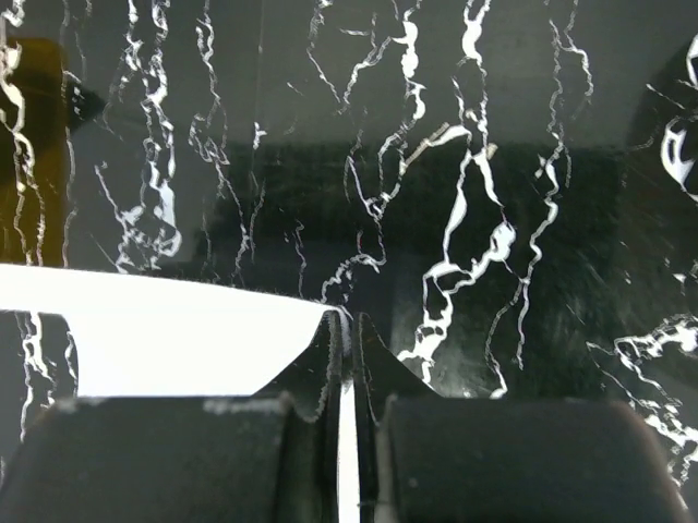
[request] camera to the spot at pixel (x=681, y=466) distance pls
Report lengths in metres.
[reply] I'd estimate 0.215 m.
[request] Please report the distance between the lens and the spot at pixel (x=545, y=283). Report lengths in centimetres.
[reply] Roughly 22.5 cm from the viewpoint.
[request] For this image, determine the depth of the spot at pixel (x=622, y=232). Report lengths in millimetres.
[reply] 212 mm.
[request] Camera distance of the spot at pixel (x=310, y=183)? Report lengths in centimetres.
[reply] Its depth is about 26.0 cm.
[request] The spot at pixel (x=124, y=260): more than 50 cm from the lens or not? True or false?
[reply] false
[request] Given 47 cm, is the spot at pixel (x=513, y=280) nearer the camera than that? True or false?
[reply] true
